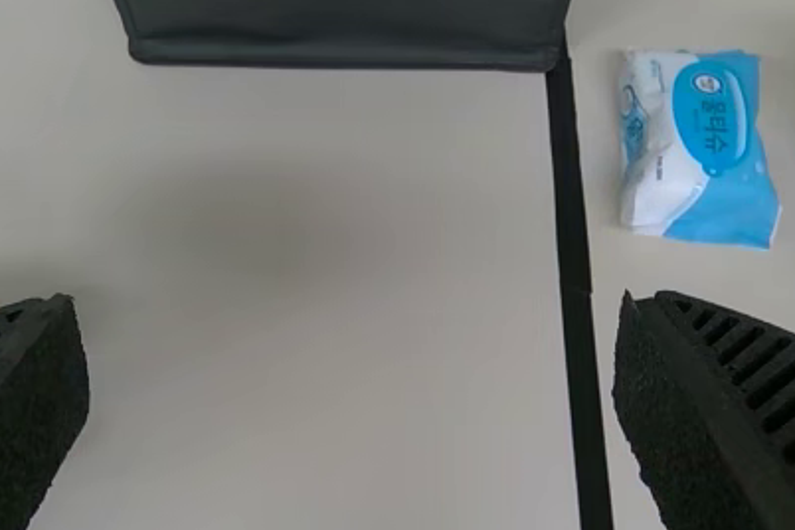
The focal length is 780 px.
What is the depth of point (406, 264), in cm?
47.9
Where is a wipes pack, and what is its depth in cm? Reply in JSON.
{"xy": [697, 182], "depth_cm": 44.7}
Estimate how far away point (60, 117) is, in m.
0.52
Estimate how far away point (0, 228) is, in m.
0.49
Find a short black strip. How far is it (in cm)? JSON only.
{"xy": [566, 153], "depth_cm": 51.6}
